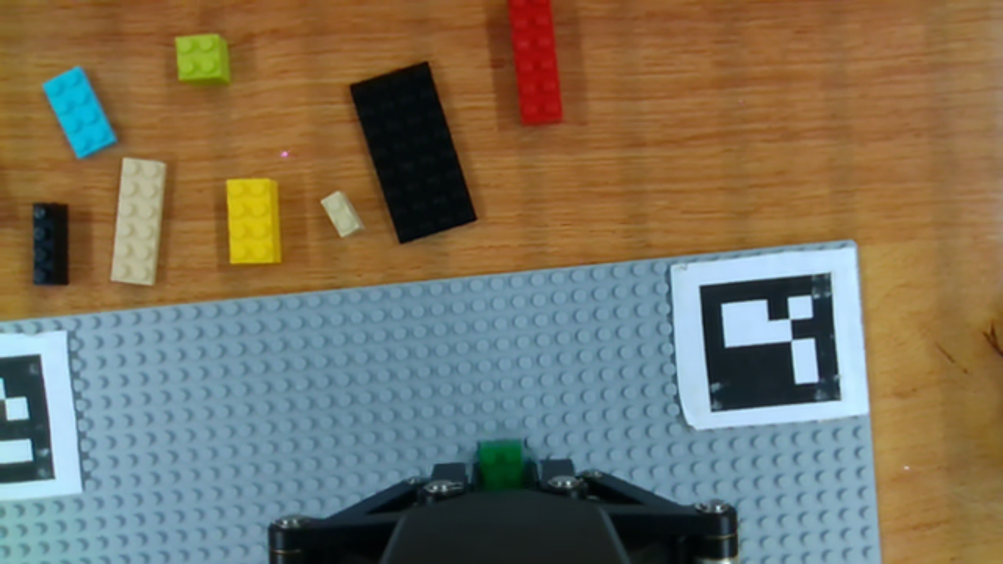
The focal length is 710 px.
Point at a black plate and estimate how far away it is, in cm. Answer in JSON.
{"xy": [411, 129], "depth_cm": 27.4}
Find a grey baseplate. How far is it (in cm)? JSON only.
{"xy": [314, 390], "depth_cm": 28.0}
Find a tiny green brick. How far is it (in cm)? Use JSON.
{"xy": [502, 459], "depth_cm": 26.7}
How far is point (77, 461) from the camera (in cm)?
28.1
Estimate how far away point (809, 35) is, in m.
0.275
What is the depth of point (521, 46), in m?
0.266
